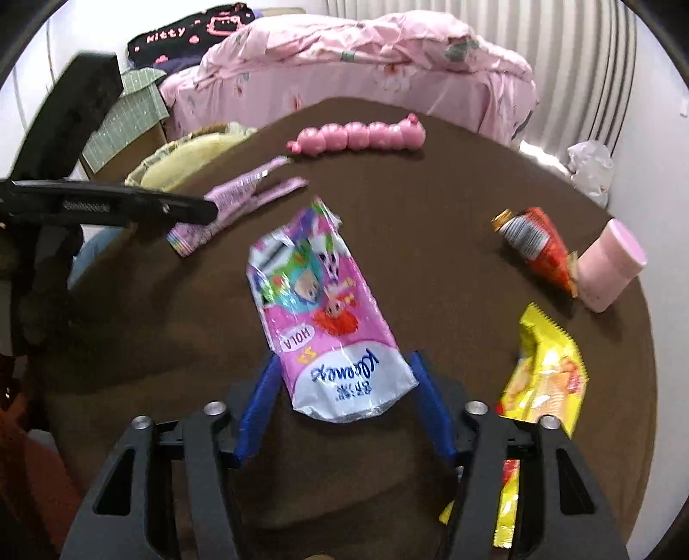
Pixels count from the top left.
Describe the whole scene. A gripper with blue-padded fingers reaches over a round brown table holding a pink tissue pack, some colorful wrappers, a pink segmented toy and a pink cylindrical container. Another black gripper or tool comes in from the left. Behind the table is a bed with pink bedding and a black Kitty pillow, next to a light-colored curtain.
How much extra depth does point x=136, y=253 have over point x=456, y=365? Close to 35 millimeters.
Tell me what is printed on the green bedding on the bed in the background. The bedding is pink, with a floral print.
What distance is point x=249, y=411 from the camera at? Depth: 74 millimeters.
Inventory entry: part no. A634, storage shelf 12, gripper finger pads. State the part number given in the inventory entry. A634
